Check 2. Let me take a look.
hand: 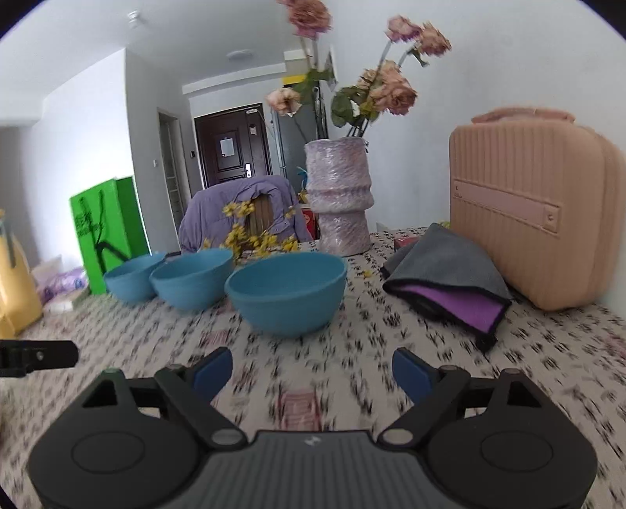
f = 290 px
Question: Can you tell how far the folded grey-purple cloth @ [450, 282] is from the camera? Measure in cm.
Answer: 31.6

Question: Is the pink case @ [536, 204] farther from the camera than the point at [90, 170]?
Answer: no

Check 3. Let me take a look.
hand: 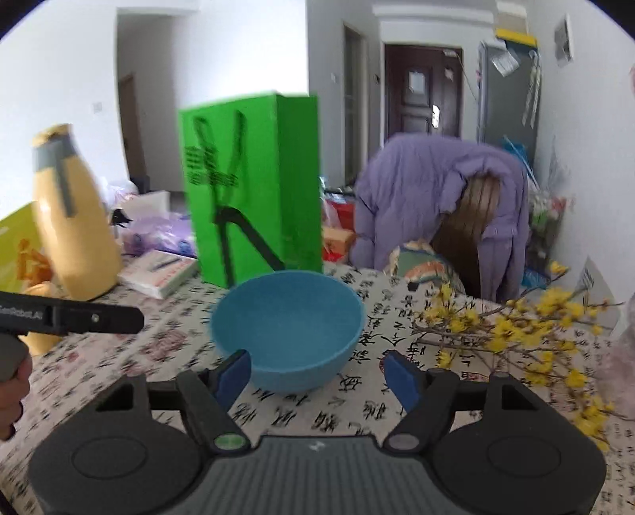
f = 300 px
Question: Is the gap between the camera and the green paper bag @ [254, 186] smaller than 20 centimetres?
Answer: no

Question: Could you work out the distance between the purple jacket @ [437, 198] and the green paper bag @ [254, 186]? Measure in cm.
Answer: 68.9

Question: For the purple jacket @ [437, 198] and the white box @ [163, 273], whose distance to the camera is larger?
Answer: purple jacket

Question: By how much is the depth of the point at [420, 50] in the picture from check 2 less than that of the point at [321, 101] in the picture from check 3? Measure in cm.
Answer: 195.7

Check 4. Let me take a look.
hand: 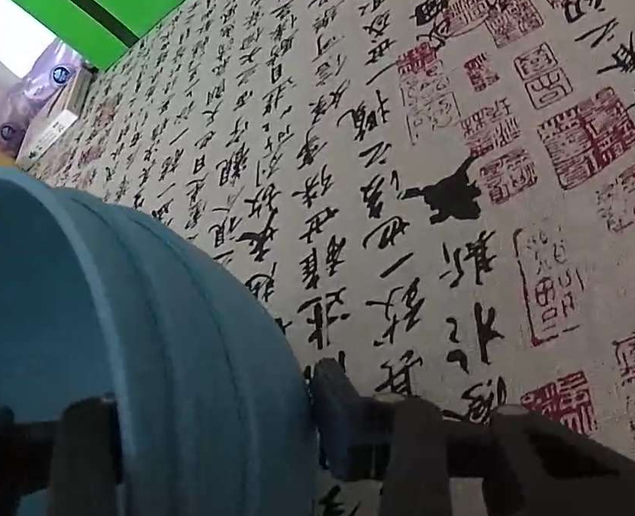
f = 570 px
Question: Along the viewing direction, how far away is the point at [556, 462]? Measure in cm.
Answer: 8.1

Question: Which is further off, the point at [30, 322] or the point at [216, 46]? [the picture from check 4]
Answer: point at [216, 46]

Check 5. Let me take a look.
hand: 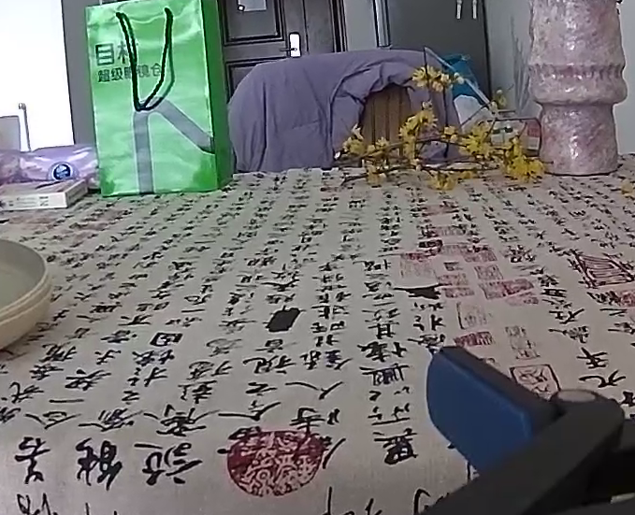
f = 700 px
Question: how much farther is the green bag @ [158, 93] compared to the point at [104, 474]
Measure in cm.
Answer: 61.6

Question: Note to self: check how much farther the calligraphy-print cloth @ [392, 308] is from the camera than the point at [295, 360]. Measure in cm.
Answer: 7.4

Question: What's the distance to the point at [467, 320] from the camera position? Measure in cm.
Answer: 42.1

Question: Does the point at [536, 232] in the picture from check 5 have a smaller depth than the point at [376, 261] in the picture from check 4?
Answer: no

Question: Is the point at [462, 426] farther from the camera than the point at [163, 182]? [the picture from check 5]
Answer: no

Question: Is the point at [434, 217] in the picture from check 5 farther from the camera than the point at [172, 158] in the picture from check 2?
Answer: no

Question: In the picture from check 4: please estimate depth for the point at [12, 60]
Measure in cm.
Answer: 290.4

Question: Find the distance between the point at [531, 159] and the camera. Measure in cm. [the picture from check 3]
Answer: 193.7

